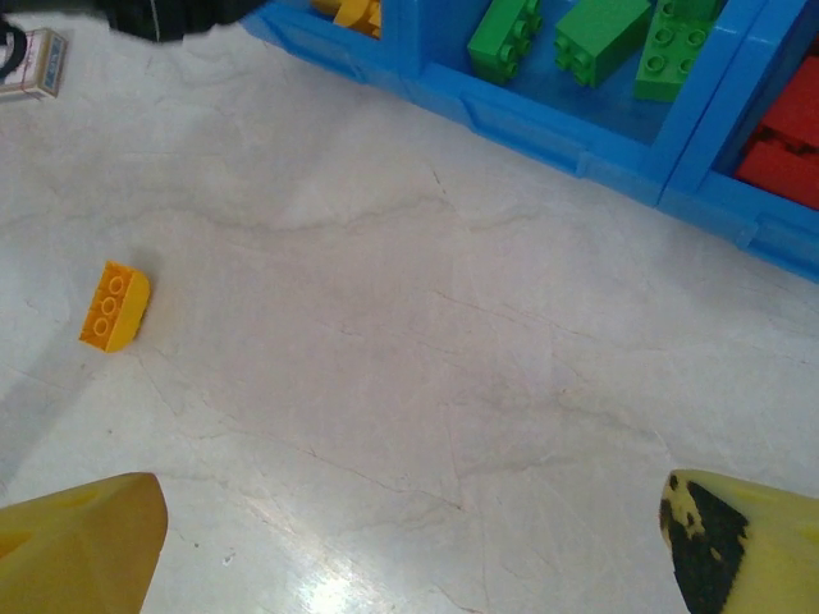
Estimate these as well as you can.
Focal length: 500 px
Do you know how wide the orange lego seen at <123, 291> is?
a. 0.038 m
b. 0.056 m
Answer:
a. 0.038 m
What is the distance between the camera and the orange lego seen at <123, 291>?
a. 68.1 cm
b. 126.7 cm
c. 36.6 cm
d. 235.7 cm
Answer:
c. 36.6 cm
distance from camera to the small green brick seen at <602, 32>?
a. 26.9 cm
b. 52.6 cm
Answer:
a. 26.9 cm
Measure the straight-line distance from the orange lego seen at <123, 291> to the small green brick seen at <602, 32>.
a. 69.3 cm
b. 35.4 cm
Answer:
b. 35.4 cm
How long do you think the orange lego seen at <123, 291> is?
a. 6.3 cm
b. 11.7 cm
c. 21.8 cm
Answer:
a. 6.3 cm
